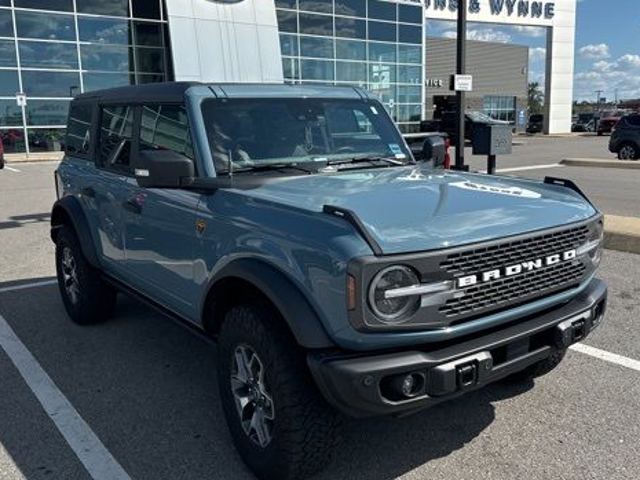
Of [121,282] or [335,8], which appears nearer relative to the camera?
[121,282]

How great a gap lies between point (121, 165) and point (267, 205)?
6.36 ft

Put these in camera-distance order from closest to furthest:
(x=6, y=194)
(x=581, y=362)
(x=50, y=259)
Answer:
(x=581, y=362)
(x=50, y=259)
(x=6, y=194)

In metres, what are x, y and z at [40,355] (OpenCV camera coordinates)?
(-2.06, 0.85, 4.78)

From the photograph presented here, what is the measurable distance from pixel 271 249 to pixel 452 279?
32.1 inches

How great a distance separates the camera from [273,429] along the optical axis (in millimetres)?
2918

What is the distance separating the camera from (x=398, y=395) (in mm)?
2562

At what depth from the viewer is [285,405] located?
2.73m

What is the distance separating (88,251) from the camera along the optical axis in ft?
16.2

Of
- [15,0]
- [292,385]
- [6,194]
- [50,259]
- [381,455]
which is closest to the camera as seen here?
[292,385]

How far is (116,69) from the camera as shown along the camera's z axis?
28.8 metres

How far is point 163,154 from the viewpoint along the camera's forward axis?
11.1ft

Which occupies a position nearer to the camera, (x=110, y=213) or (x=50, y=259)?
(x=110, y=213)

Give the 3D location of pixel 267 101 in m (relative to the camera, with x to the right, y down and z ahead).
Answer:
(-0.32, -0.87, 3.95)

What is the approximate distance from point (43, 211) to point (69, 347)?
7.94 metres

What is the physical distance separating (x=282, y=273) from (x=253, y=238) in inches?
10.7

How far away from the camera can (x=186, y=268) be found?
11.9 ft

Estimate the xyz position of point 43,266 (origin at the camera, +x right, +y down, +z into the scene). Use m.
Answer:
(-3.31, 0.31, 7.73)

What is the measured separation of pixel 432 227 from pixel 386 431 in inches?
53.6

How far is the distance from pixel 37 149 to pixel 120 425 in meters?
26.6

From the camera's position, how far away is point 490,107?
207ft

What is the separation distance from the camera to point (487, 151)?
8.63 metres

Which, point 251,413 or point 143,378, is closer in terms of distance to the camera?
point 251,413
